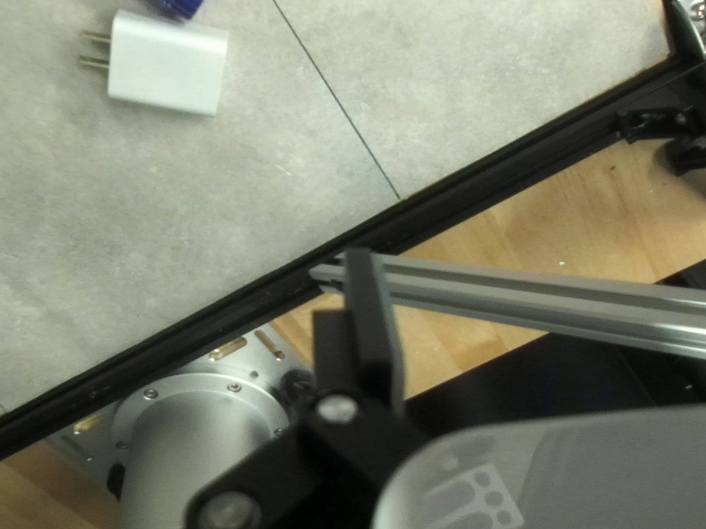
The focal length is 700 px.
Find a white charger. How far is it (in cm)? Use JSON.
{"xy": [163, 64], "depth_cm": 32.5}
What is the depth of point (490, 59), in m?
0.36
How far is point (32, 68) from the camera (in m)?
0.35
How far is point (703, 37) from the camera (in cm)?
35.1
